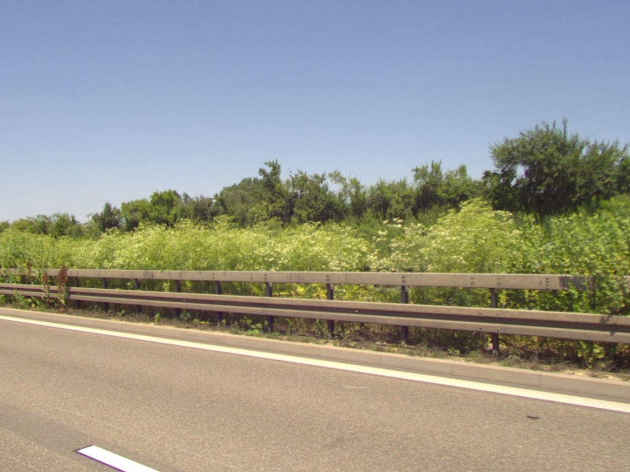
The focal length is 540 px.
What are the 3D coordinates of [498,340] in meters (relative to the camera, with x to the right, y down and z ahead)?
(2.72, 1.53, 8.30)

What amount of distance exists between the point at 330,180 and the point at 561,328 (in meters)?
32.7

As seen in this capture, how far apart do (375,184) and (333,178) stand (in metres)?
2.98

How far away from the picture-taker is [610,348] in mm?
6292

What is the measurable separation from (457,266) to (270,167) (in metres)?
36.5

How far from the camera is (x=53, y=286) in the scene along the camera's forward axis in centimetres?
1452

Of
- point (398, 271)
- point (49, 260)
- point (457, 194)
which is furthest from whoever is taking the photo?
point (457, 194)

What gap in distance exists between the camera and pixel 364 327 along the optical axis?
9474 millimetres

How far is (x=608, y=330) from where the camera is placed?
627 centimetres

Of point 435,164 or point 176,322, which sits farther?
point 435,164

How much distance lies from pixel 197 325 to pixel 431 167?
27267 millimetres

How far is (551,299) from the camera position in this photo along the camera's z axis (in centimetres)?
710

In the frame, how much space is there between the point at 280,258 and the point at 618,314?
578 cm

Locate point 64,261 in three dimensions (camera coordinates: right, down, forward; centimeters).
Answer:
(-669, 66, 1391)

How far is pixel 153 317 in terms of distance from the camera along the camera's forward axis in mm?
11148

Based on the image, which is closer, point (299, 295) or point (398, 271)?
point (398, 271)

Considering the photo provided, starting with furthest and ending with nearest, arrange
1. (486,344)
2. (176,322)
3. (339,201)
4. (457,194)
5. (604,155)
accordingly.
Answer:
(339,201) > (457,194) > (604,155) > (176,322) > (486,344)

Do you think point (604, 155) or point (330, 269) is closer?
point (330, 269)

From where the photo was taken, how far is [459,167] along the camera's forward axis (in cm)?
3626

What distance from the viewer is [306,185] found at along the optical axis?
41.2m

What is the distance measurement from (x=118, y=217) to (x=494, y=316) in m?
52.8

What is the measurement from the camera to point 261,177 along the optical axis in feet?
145

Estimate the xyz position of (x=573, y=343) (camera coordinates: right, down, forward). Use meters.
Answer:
(3.41, 1.39, 7.45)
